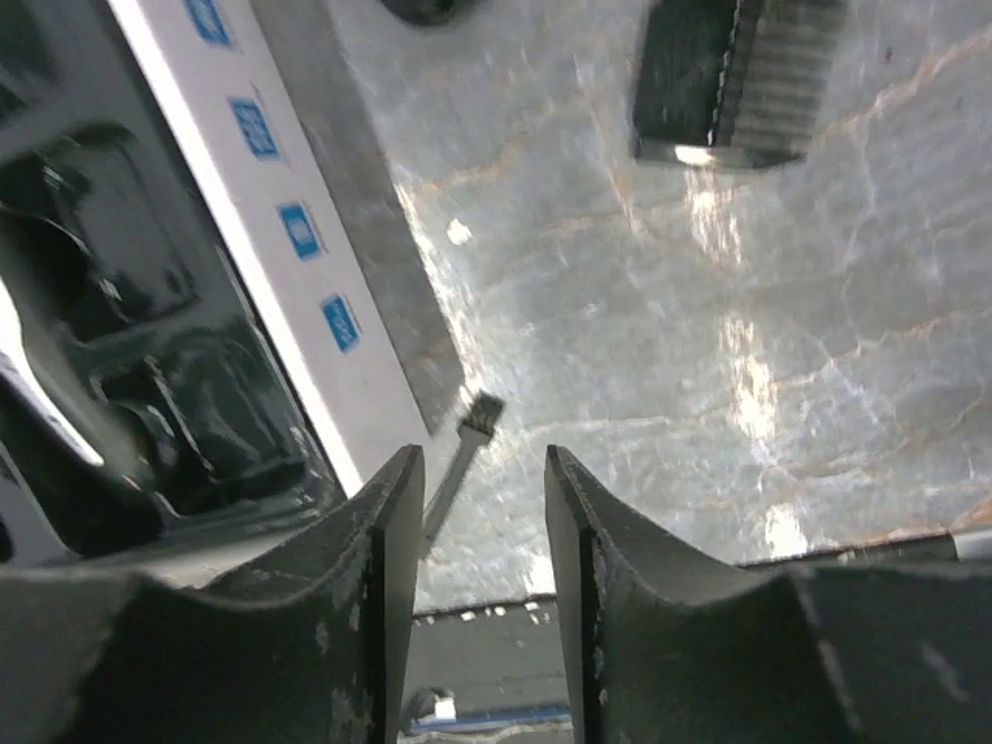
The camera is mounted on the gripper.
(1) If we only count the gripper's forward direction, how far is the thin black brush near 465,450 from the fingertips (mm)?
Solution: The thin black brush near 465,450: 47 millimeters.
